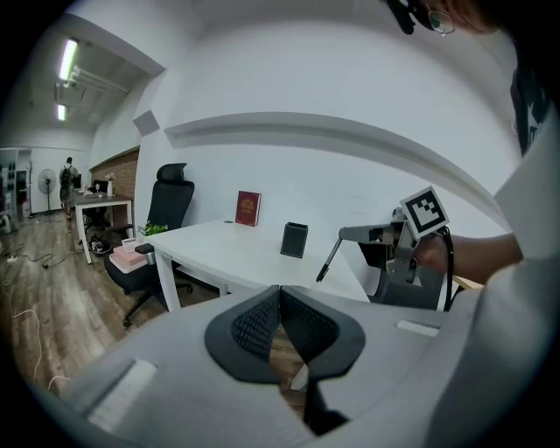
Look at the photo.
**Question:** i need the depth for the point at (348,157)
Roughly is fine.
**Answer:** Roughly 755 millimetres from the viewpoint.

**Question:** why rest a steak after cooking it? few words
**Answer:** So the juices redistribute

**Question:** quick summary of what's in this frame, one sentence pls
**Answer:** A fisheye view from a gripper shows a white table with a red book and a black holder on it, a second gripper with a square marker at the right, and an office space behind.

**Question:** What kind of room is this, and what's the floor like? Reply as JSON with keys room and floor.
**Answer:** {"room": "office or workspace", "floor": "wood-look planks"}

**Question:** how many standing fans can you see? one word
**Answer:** One

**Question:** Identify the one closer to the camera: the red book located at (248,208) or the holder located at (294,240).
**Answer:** The holder is nearer.

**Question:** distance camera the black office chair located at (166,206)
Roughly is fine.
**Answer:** Approximately 852 millimetres.

